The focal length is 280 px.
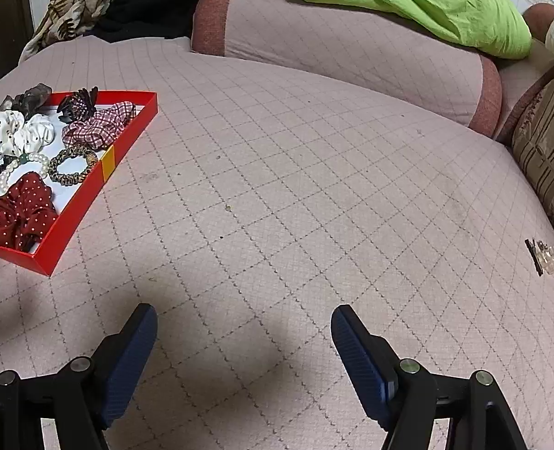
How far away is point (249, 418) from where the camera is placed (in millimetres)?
142

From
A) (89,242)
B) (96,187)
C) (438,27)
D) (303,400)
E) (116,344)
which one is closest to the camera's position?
(116,344)

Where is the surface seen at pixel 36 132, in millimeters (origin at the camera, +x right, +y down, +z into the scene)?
(-278, -113, 228)

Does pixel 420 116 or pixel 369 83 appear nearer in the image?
pixel 420 116

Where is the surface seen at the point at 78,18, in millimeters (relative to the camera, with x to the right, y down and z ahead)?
(-552, -621, 501)

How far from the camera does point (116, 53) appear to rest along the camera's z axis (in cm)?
47.0

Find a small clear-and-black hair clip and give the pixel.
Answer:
[543,258]

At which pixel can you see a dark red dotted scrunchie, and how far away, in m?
(19, 212), 0.167 m

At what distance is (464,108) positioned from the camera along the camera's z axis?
0.537 meters

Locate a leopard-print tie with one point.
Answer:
(72, 166)

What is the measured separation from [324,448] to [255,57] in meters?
0.671

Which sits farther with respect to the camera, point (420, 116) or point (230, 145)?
point (420, 116)

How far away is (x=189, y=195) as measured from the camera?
25.0 centimetres

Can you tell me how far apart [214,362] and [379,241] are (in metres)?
0.183

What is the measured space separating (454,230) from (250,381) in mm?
281

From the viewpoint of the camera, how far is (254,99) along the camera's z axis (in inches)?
15.51

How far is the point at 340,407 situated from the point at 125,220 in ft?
0.730

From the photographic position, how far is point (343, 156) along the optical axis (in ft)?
1.109

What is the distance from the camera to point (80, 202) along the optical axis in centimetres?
19.6

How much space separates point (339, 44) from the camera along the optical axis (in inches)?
20.15

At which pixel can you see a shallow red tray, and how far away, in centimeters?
[97,186], 22.3 centimeters
